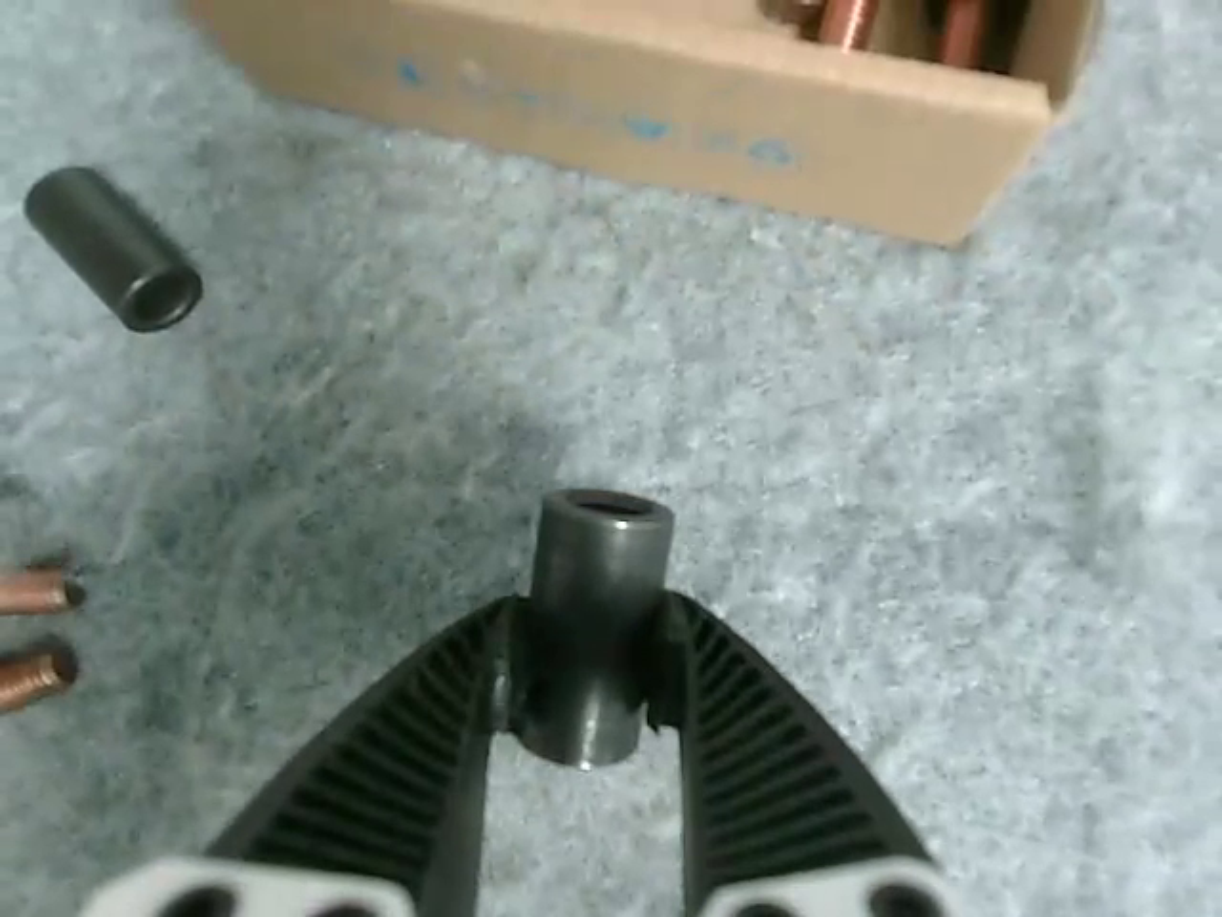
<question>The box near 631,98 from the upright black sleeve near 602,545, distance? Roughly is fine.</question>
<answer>My estimate is 8 centimetres.</answer>
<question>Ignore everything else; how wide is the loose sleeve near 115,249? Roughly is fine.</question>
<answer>2 centimetres, roughly.</answer>
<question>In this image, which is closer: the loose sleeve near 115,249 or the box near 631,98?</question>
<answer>Going with the box.</answer>
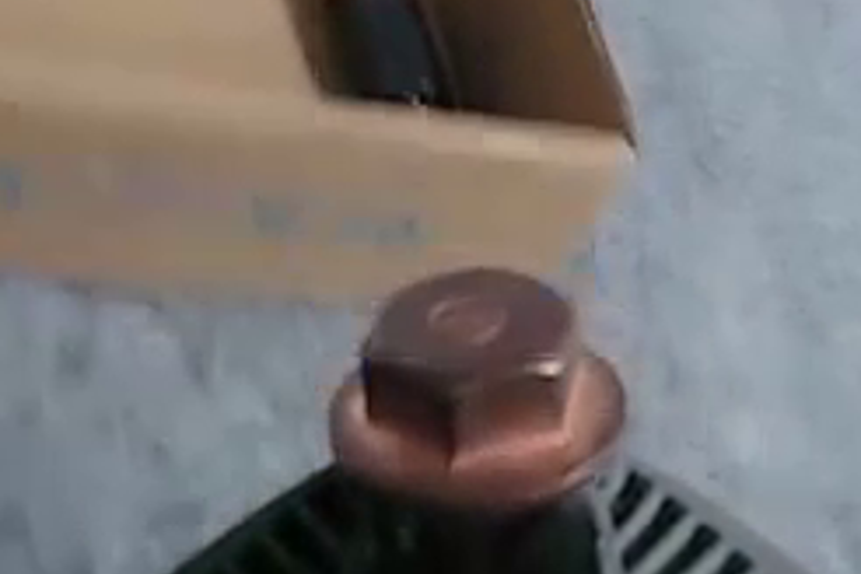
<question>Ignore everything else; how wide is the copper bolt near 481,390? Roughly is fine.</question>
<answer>2 centimetres, roughly.</answer>
